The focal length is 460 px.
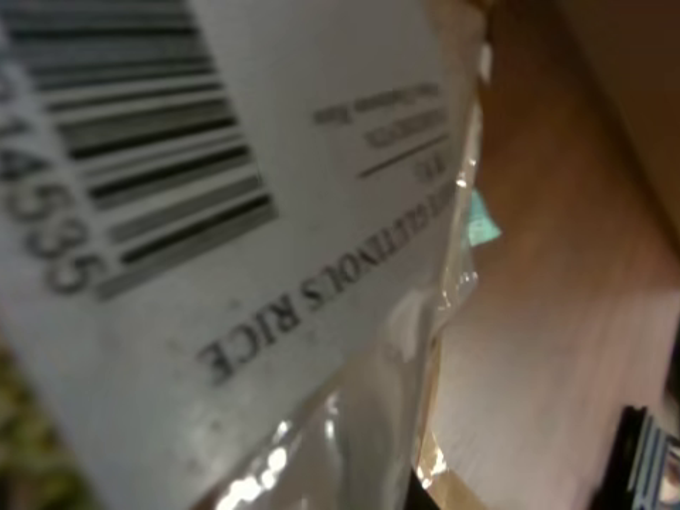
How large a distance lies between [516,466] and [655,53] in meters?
0.60

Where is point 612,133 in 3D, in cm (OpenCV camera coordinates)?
(39.2, -17.4, 64.9)

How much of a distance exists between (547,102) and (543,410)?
35.6cm

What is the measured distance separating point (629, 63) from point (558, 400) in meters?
0.52

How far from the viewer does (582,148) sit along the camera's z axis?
58.1 cm

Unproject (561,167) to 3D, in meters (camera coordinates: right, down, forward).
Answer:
(0.262, -0.103, 0.537)

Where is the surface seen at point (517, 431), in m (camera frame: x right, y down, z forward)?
(0.155, 0.154, 0.396)

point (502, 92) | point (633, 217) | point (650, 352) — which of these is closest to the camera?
point (502, 92)

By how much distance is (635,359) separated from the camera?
554 mm

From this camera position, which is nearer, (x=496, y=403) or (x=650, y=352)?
(x=496, y=403)

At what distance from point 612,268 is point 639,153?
0.27m

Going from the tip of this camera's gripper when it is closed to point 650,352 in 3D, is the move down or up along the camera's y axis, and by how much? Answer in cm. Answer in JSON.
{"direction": "down", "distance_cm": 9.2}

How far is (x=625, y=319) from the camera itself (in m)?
0.56

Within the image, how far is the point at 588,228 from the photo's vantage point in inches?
21.48

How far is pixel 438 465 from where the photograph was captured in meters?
0.33

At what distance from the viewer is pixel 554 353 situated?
1.482 feet

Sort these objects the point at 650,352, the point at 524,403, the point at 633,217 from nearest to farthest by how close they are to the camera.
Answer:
the point at 524,403 < the point at 650,352 < the point at 633,217

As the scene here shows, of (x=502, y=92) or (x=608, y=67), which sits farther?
(x=608, y=67)

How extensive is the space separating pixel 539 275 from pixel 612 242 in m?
0.19

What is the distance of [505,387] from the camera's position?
39.8 centimetres

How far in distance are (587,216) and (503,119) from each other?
0.568 ft

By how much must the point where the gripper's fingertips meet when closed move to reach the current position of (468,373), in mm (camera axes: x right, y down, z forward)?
(104, 63, 278)

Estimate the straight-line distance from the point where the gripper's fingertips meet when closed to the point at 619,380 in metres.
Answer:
0.54

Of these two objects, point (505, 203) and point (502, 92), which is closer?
point (505, 203)

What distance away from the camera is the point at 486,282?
408 mm

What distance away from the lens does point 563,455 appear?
1.404 ft
